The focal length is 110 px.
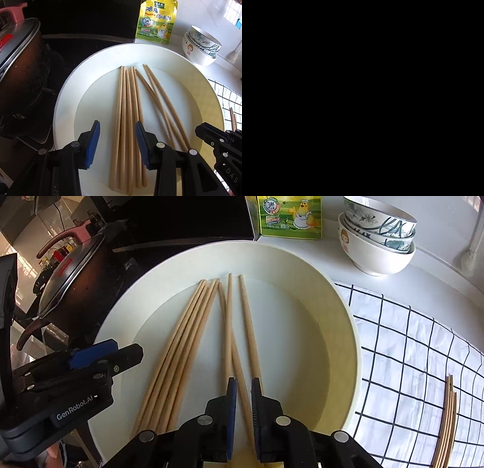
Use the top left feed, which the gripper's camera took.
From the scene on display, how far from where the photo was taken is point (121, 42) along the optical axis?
33.0cm

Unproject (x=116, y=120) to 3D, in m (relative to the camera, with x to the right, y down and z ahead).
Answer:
(-0.008, 0.038, 0.190)

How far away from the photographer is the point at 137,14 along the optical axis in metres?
0.25

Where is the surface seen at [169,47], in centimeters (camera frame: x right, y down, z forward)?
(18.0, -18.6, 35.4)

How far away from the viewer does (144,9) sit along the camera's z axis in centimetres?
27.3

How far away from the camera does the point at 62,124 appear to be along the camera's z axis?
13.8 cm

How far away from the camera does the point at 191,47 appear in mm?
262

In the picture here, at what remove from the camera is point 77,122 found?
0.595 ft

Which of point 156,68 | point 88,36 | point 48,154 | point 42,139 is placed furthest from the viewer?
point 88,36

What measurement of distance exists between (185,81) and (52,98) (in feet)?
0.97

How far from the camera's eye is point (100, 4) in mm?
232

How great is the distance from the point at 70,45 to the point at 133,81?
255 millimetres

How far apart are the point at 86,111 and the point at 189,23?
43.6cm

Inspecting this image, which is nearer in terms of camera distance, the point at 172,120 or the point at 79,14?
the point at 172,120

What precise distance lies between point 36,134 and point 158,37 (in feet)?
1.48

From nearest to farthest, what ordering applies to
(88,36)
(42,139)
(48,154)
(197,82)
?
(48,154)
(42,139)
(197,82)
(88,36)

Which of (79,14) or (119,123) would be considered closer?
(119,123)

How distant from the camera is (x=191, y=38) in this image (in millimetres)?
259

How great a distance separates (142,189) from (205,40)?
0.37m

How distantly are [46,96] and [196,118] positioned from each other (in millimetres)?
323

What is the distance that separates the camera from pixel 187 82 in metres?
0.23

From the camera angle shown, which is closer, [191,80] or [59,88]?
[59,88]

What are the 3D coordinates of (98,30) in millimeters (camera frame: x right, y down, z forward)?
(-71, -223, 314)
